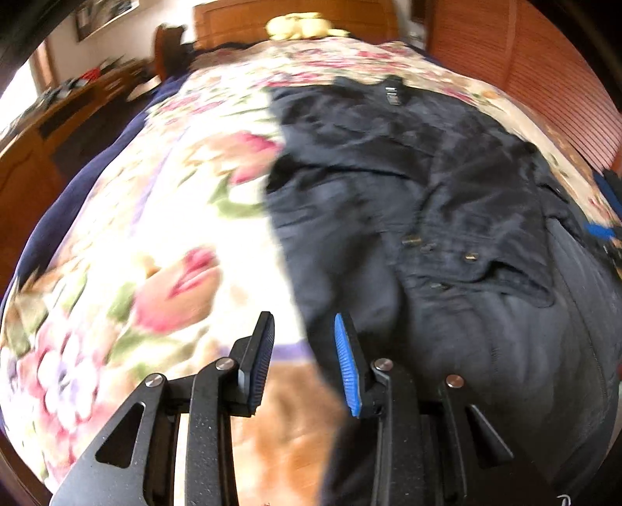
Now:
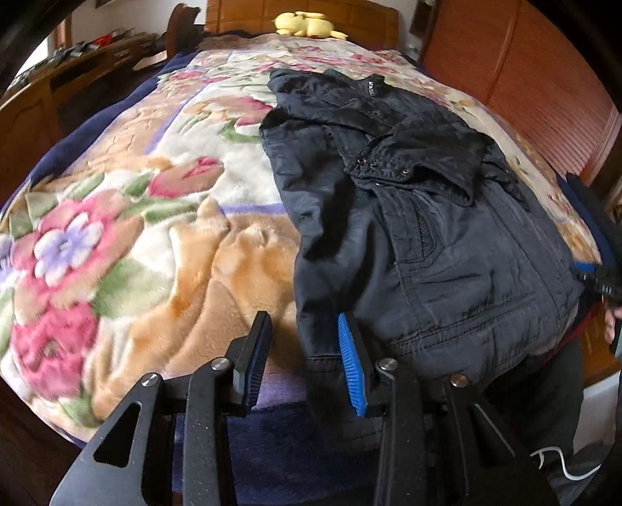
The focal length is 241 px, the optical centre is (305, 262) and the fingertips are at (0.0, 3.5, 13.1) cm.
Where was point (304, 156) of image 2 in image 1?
[330, 253]
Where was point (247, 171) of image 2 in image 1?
[253, 280]
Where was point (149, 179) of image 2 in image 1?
[133, 293]
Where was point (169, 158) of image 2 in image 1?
[153, 253]
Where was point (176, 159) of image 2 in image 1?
[162, 250]
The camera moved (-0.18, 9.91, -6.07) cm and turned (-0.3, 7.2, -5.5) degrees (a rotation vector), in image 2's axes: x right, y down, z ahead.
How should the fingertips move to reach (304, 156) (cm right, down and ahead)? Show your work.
In image 1: (330, 253)
Lens distortion: too large to triangulate
Estimated depth ≈ 22.3 cm
Right of the camera ≈ -0.1 cm
Down from the camera ≈ -10.5 cm
Offset = (right, down, depth) - fingertips = (-0.1, -10.5, 22.3) - (0.0, 3.5, 13.1) = (-0.1, -14.0, 9.2) cm
Between the fingers? no
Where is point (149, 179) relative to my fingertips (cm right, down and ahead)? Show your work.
In image 1: (133, 293)
Lens distortion: too large to triangulate
Estimated depth ≈ 20.8 cm
Right of the camera ≈ -16.9 cm
Down from the camera ≈ -8.9 cm
Offset = (right, down, depth) - fingertips = (-16.9, -8.9, 20.8) - (0.0, 3.5, 13.1) = (-16.9, -12.4, 7.7) cm
Between the fingers? no
